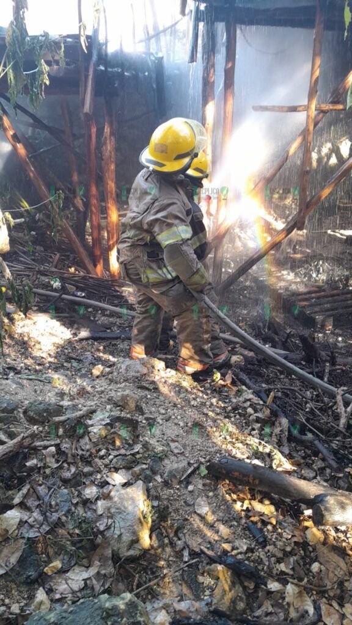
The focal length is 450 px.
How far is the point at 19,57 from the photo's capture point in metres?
4.52

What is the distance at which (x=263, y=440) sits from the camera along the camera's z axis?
140 inches

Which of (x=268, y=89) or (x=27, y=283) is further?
(x=268, y=89)

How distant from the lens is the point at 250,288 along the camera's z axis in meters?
7.46

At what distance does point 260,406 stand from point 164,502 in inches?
57.3

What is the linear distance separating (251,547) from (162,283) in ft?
7.86

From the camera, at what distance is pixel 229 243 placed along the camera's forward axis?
8.82 meters

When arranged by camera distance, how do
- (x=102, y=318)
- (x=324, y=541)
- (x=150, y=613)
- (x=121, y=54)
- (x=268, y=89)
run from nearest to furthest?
(x=150, y=613) → (x=324, y=541) → (x=102, y=318) → (x=121, y=54) → (x=268, y=89)

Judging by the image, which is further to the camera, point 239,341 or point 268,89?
point 268,89

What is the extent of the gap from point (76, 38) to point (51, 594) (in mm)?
6878

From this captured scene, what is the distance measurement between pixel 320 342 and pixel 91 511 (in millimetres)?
4098

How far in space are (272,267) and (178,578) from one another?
6614 mm

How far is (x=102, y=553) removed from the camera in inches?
92.2

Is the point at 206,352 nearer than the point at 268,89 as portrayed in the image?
Yes

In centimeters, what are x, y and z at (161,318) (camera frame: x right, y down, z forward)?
(-16, 6, 475)

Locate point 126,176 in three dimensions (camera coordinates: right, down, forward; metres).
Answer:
(-1.04, -2.86, 9.55)

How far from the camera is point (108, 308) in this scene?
589cm

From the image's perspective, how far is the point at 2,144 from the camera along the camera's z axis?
28.2 ft

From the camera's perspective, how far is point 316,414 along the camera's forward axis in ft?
12.9

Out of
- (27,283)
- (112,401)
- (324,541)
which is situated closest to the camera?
(324,541)

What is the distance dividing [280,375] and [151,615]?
114 inches

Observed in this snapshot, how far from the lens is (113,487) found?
2.67m

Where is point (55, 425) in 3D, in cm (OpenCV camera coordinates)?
(-81, 76, 303)
